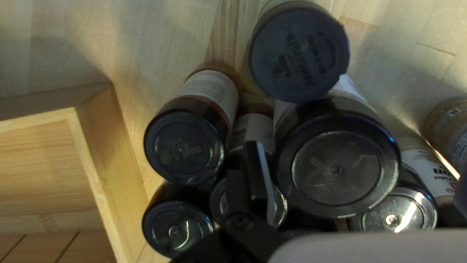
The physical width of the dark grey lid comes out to 1.6 in.
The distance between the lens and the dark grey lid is 6.0 in.
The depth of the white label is 9.1 in.
